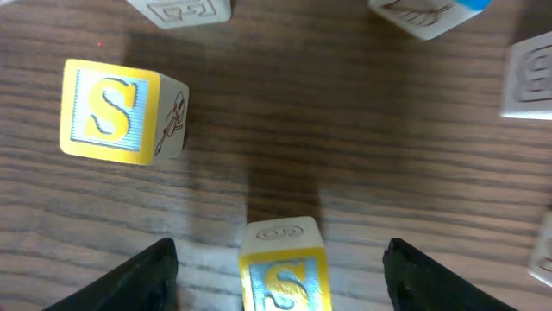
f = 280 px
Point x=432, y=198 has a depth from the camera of 12.2 cm.
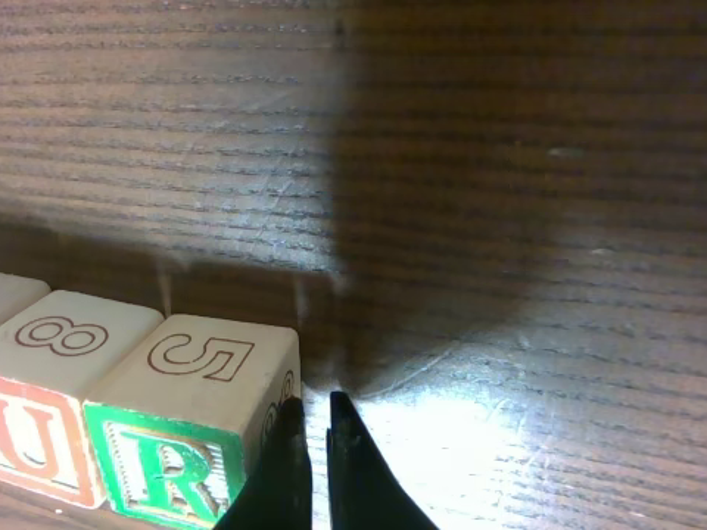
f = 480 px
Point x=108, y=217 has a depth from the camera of 9.6 cm.
